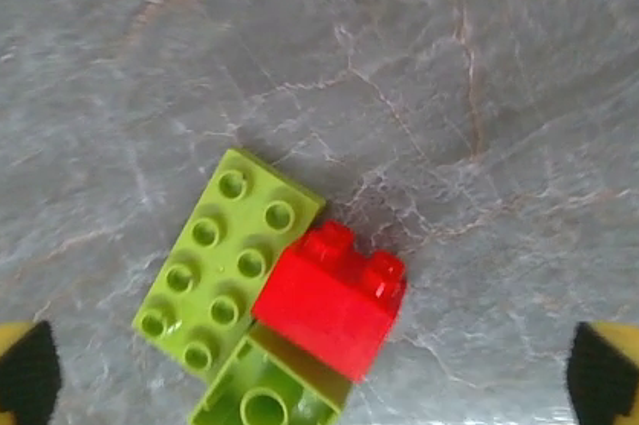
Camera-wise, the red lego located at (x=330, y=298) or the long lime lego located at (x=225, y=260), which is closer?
the red lego
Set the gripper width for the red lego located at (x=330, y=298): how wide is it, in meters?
0.031 metres
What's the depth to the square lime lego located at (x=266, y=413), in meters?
0.161 metres
